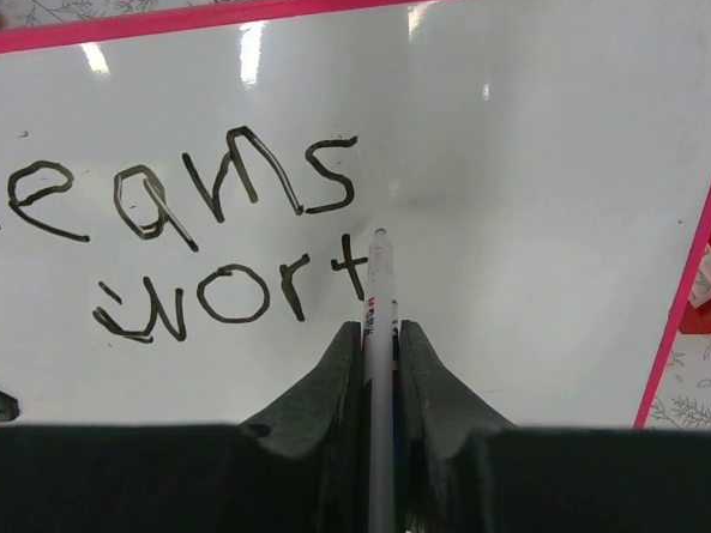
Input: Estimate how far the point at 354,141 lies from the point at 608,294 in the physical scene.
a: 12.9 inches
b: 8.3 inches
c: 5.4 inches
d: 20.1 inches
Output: c
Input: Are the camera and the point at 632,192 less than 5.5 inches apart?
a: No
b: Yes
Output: a
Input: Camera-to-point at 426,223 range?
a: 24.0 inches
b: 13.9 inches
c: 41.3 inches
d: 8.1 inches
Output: d
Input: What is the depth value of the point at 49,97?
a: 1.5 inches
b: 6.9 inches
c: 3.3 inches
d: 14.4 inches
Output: b
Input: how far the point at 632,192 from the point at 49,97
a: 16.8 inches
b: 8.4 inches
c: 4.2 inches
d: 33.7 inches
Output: b
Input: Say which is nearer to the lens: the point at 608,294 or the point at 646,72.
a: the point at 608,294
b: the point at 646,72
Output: b
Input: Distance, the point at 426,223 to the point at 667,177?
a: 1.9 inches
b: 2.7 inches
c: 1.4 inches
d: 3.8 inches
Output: d
